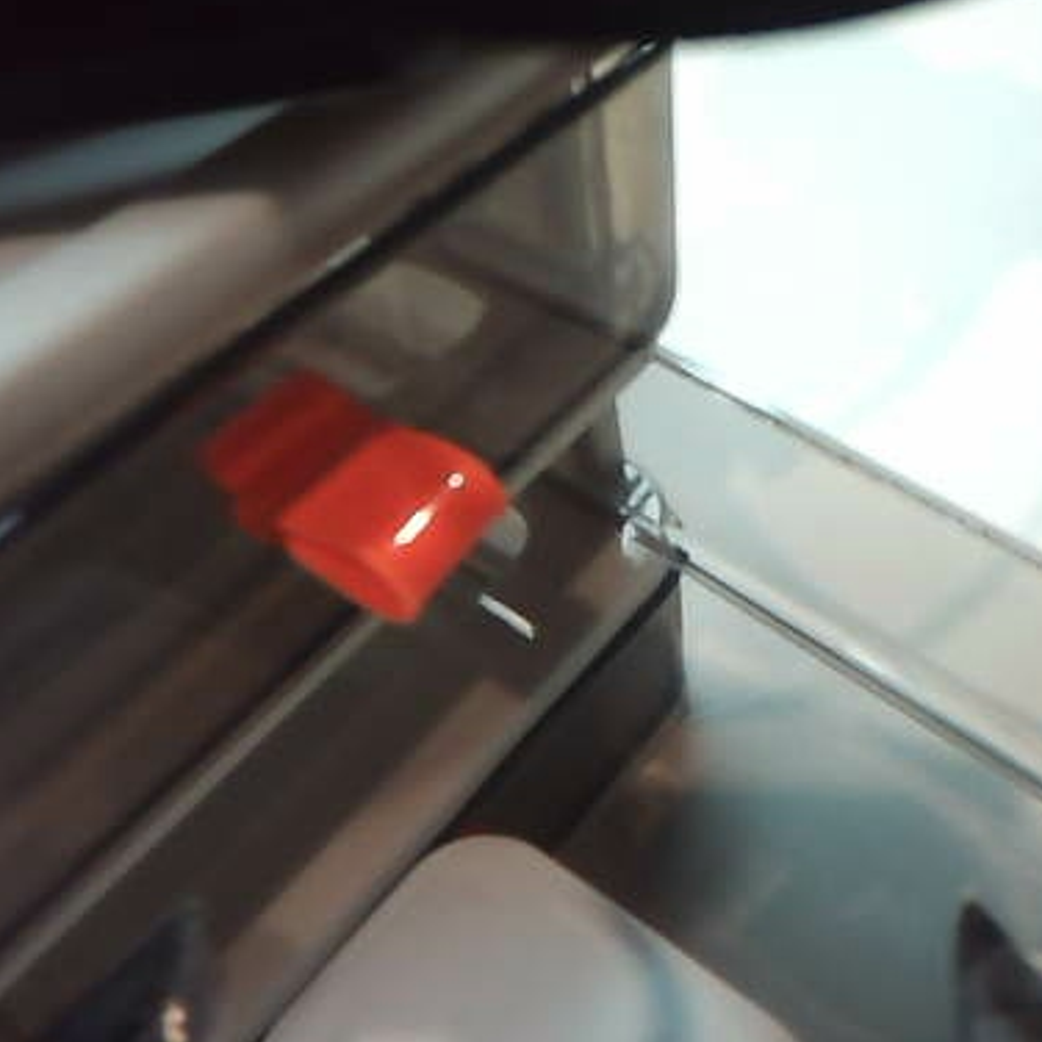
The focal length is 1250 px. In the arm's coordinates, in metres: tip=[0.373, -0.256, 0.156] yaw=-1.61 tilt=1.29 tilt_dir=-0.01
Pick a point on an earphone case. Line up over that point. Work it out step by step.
Earphone case: at (527, 1018)
Going straight down, the gripper lands: below the image
Gap right in the image ≈ -0.014 m
Gap up in the image ≈ 0.012 m
Image right, in the arm's axes = (cos(yaw), sin(yaw)) = (cos(-1.61), sin(-1.61)) = (-0.039, -0.999)
Image up, in the arm's axes = (-sin(yaw), cos(yaw)) = (0.999, -0.039)
Move = gap right × image right + gap up × image up = -0.014 × (-0.039, -0.999) + 0.012 × (0.999, -0.039) = (0.013, 0.014) m
Target = tip + move = (0.373, -0.256) + (0.013, 0.014) = (0.386, -0.242) m
Distance to move = √(0.013² + 0.014²) = 0.019 m
Lined up to begin with (within 0.02 m)? 0.019 < 0.02, so yes
